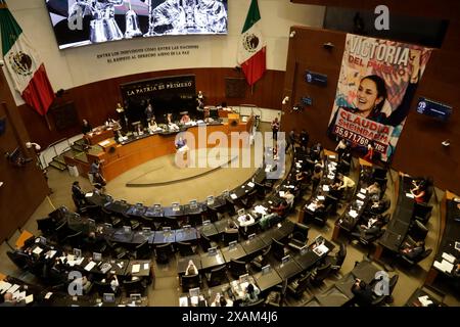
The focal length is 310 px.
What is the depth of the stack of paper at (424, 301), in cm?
780.7
